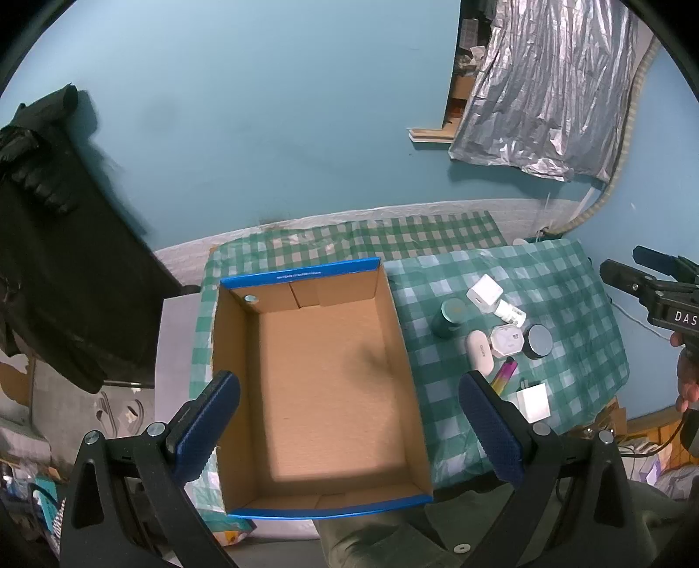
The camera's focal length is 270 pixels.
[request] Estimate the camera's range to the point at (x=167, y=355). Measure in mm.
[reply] 397 mm
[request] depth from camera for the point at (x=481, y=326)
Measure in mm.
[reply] 416 mm
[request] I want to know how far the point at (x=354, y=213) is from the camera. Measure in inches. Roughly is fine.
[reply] 37 in
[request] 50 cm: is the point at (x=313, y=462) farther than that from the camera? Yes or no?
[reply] No
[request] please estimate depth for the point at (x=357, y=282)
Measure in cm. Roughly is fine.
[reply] 39 cm
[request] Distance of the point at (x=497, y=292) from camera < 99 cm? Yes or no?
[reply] Yes
